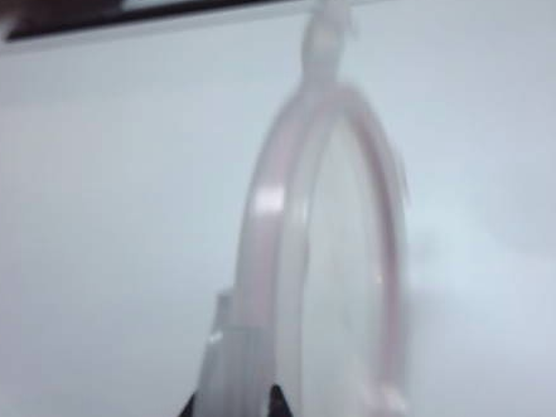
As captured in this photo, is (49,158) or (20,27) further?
(20,27)

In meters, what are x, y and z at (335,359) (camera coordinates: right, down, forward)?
(0.019, 0.050, 0.195)

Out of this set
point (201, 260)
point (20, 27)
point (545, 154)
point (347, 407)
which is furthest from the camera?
point (20, 27)

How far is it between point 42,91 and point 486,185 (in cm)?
34.1

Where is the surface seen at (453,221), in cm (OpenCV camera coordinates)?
(8.3, 0.6, 27.0)

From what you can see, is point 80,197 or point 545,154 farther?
point 80,197

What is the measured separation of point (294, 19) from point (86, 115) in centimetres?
16.3

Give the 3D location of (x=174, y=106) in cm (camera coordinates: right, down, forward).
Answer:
(-6.9, -6.9, 38.3)

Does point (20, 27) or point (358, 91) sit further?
point (20, 27)

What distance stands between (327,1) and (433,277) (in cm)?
21.8

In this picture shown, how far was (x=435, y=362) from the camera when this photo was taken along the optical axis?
9.48 inches

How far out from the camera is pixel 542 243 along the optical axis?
250 mm

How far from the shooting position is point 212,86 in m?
0.380

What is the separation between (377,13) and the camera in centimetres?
36.3

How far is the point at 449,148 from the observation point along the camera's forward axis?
29.2 cm

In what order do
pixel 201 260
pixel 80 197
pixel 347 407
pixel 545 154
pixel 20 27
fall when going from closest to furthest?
1. pixel 347 407
2. pixel 545 154
3. pixel 201 260
4. pixel 80 197
5. pixel 20 27

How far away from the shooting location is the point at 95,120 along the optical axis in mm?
404

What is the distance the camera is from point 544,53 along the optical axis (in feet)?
0.991

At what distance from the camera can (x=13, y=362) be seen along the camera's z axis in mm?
317

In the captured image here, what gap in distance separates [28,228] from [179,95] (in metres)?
0.129

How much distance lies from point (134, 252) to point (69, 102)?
160mm

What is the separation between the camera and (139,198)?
34.9 centimetres

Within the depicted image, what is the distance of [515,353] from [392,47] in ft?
0.633
